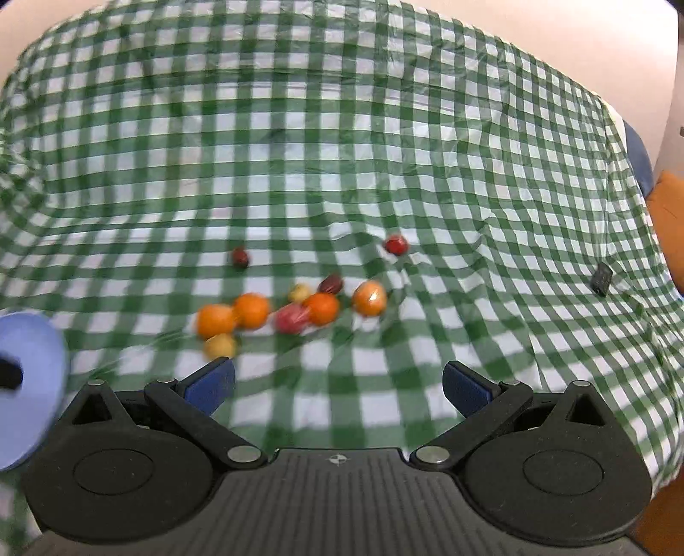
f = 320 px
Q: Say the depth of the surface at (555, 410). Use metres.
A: 0.064 metres.
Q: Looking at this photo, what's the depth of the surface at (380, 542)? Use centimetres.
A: 3.5 centimetres.
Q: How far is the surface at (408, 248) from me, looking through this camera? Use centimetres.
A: 47.0 centimetres.
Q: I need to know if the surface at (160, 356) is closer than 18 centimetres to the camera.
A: No.
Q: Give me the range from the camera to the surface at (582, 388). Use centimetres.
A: 7.1 centimetres.
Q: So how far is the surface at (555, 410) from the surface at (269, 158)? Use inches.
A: 21.6 inches.
